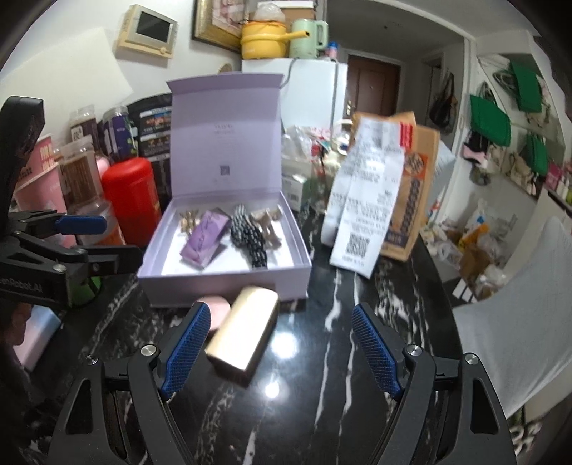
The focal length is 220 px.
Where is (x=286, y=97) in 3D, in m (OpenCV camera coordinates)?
(0.022, -0.696, 0.882)

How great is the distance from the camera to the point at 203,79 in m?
0.31

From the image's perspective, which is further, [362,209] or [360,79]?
[360,79]

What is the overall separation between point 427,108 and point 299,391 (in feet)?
10.93

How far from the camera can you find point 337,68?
0.76 metres

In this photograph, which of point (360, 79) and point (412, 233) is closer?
point (412, 233)

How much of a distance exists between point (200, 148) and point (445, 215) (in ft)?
7.03

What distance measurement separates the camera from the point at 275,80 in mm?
344

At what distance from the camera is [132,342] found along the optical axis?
0.21m

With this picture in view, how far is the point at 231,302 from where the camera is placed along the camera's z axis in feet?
0.91

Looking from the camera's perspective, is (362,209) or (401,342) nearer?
(401,342)

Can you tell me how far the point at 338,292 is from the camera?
12.13 inches

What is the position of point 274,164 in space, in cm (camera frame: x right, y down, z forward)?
(-1.5, -15.9, 41.7)

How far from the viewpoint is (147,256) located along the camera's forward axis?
0.27m

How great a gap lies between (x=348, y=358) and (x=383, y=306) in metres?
0.10

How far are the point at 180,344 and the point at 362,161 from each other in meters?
0.34

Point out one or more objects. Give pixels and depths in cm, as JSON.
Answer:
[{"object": "round pink compact", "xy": [216, 313], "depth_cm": 24.3}, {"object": "purple case", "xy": [203, 239], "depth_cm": 33.3}, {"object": "open lavender box", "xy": [228, 286], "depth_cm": 26.2}, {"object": "gold rectangular case", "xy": [243, 334], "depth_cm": 20.8}, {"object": "long receipt", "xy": [386, 193], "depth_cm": 30.4}, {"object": "red canister", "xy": [131, 200], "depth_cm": 30.1}]

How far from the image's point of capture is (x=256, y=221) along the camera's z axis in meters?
0.35
